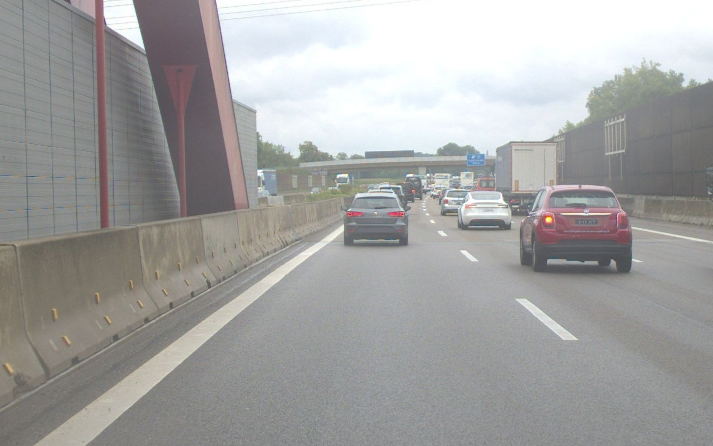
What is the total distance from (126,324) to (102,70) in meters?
15.3

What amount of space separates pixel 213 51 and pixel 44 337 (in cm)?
2219

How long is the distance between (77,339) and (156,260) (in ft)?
16.3

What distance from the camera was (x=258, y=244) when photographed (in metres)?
30.2

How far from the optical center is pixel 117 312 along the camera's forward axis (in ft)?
49.5

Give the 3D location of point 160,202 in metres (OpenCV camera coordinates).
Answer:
(-4.42, -0.45, 36.57)

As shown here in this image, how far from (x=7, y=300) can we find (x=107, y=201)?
18.9 m

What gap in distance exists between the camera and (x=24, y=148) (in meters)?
23.4

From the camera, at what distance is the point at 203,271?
2162cm

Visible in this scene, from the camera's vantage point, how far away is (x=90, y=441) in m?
9.72

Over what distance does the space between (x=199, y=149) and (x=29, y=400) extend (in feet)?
77.1

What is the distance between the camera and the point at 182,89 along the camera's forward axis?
1381 inches

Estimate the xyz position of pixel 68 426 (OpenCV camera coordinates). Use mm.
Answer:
(-1787, 1256, 10076)

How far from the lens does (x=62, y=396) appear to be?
38.3ft

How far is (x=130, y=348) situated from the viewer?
49.0ft

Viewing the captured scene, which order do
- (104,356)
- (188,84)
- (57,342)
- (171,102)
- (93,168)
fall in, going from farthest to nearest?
(171,102) > (188,84) > (93,168) > (104,356) > (57,342)

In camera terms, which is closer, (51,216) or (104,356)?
(104,356)

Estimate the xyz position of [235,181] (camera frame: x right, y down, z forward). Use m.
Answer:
(-2.88, -0.98, 38.73)

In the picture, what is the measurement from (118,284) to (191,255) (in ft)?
18.2

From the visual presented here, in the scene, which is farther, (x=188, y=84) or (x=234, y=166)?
(x=234, y=166)

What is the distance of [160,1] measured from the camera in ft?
105

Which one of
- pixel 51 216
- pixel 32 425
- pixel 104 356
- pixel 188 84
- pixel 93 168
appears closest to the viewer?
pixel 32 425

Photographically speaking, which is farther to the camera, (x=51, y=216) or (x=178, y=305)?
(x=51, y=216)
